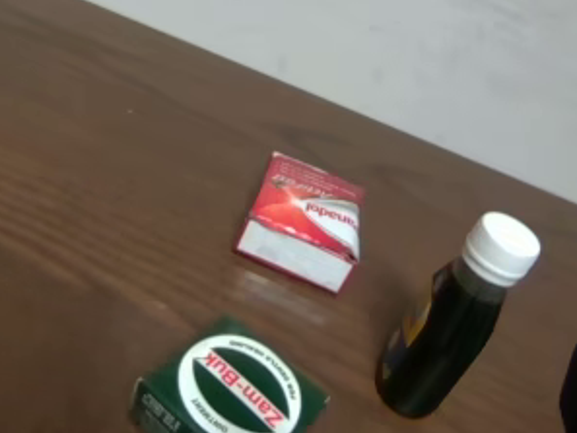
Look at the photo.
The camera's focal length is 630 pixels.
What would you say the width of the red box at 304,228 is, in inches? 2.6
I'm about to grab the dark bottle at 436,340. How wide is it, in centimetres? 3.3
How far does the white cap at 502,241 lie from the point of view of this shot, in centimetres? 27.7
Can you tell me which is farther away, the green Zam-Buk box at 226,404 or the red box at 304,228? red box
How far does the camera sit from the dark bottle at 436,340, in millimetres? 299
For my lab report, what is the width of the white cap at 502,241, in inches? 1.1
